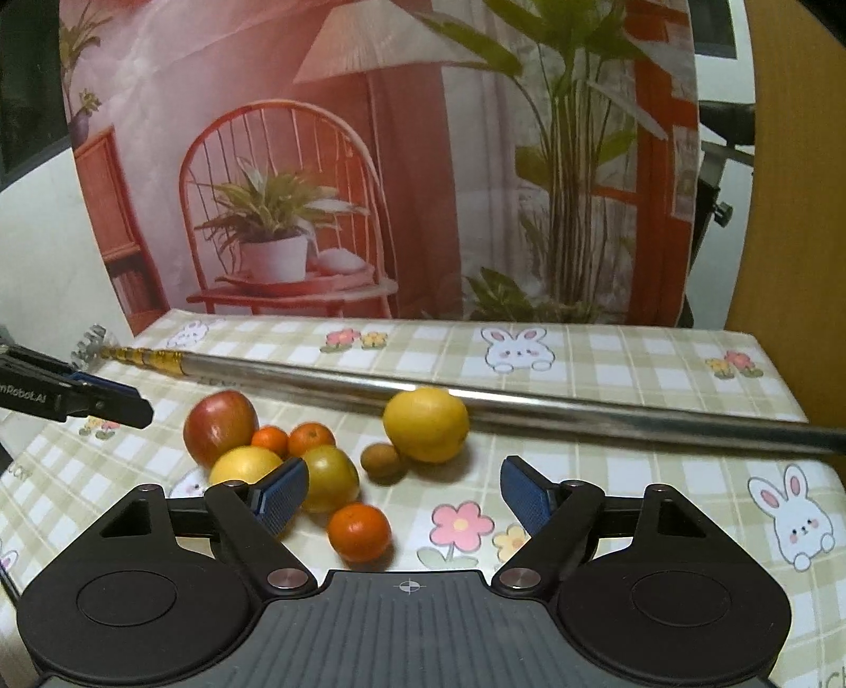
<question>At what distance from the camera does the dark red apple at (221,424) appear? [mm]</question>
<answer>About 281mm from the camera.</answer>
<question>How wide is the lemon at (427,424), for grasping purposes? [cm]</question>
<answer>6.0cm, roughly.</answer>
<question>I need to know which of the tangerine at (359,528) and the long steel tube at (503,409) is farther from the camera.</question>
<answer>The long steel tube is the more distant one.</answer>
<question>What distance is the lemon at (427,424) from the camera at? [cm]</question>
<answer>Roughly 26.0cm.</answer>
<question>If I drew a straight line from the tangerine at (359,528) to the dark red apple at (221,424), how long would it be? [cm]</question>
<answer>Estimated: 14.1cm.</answer>
